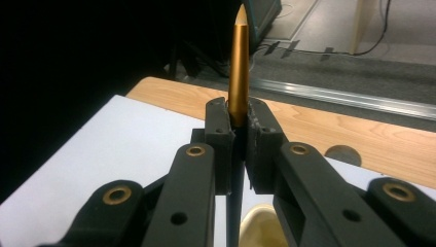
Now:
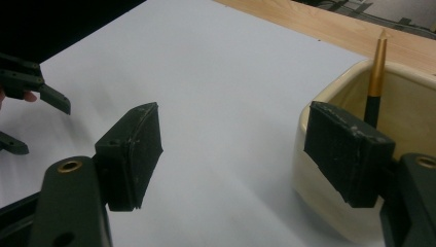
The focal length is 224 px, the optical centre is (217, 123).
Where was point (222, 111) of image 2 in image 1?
hidden
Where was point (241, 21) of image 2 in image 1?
[180, 124]
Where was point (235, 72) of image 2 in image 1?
hidden
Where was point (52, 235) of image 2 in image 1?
on the gripper
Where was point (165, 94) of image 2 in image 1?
hidden
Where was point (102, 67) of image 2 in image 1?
[64, 198]
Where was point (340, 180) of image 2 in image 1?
on the gripper
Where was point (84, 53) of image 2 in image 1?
[45, 184]
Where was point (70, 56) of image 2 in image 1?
[30, 191]
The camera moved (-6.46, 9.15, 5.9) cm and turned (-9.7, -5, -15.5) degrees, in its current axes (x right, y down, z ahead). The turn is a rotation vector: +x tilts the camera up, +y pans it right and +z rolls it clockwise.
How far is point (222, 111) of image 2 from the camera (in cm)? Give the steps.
In image 1: hidden, so can't triangulate
Estimated depth ≈ 28.7 cm
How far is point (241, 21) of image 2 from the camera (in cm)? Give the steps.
In image 1: (180, 124)
Lens distortion: small
Without the rotation = (180, 124) rotated by (9.7, 5, 15.5) degrees = (205, 79)
Disparity in y = 79 − 21 = 58 px
Pixels from centre = 79 − 123 = -44 px
Depth = (focal length × move down − pixels from centre × move ahead) ÷ disparity = (224 × 9.15 − (-44) × 5.9) ÷ 58 = (2049.6 − (-259.6)) ÷ 58 = 2309.2 ÷ 58 = 39.8 cm
